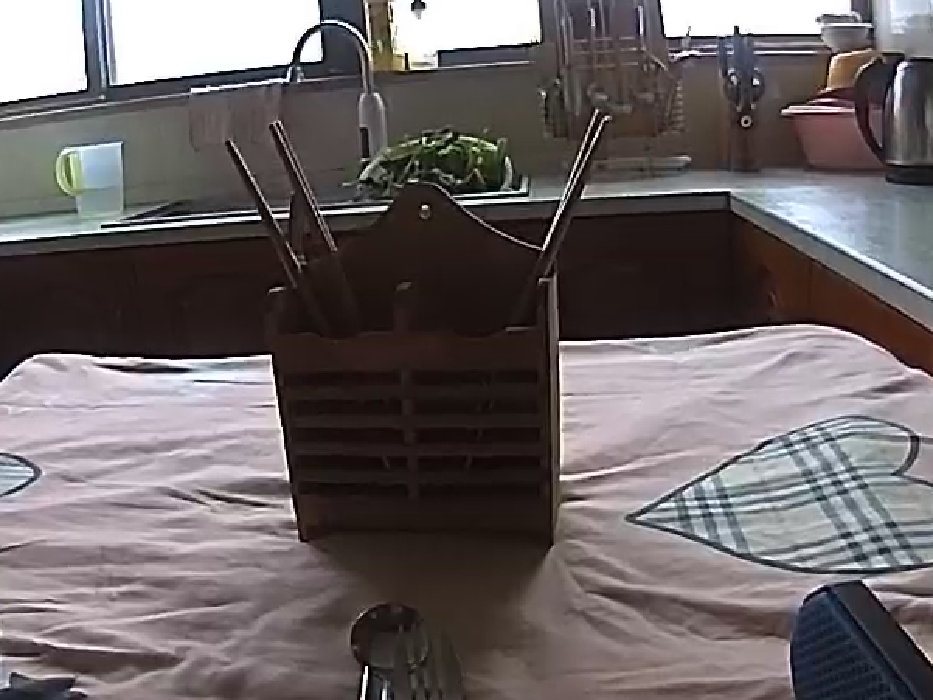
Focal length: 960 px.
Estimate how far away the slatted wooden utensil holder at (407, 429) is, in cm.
53.3
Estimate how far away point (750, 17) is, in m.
2.173
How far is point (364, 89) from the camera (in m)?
2.030
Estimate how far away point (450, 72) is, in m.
2.134
